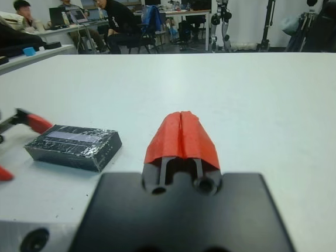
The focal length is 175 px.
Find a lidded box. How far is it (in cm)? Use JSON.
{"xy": [74, 145], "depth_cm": 22.8}
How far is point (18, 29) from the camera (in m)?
1.237
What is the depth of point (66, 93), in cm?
44.6
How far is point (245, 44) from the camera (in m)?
3.323
